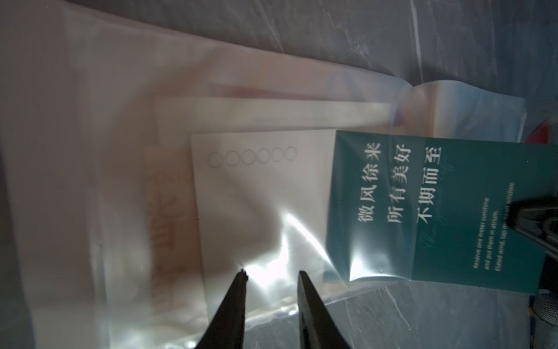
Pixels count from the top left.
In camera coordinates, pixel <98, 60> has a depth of 7.7cm.
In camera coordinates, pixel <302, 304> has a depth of 7.8cm.
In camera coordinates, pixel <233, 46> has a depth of 9.7cm.
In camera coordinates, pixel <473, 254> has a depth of 12.3cm.
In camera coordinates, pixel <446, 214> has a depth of 12.4cm.
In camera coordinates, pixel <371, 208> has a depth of 12.1cm.
